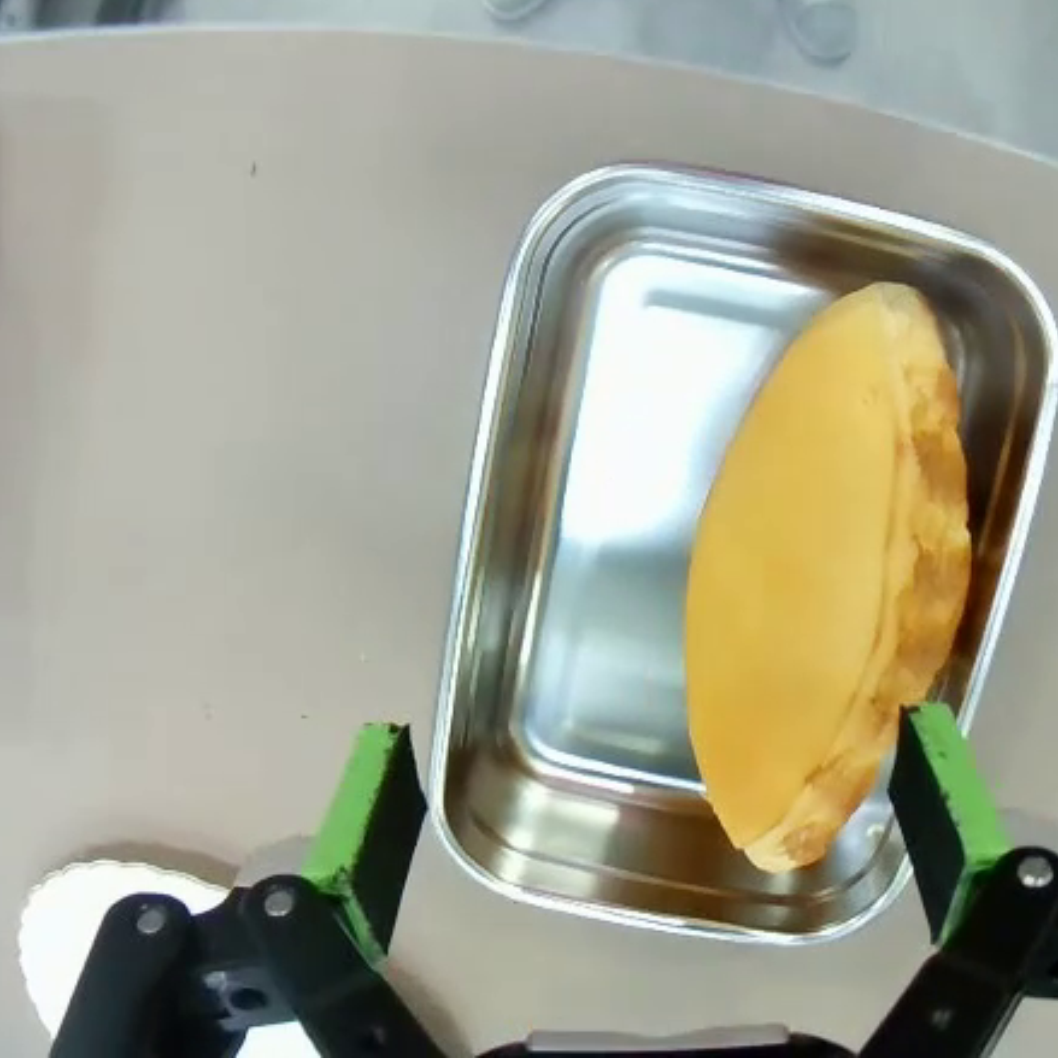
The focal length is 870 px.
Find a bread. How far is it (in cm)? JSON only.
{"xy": [827, 594], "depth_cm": 19.3}
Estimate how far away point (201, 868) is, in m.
0.29
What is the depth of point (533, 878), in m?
0.22
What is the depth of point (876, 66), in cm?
102.1
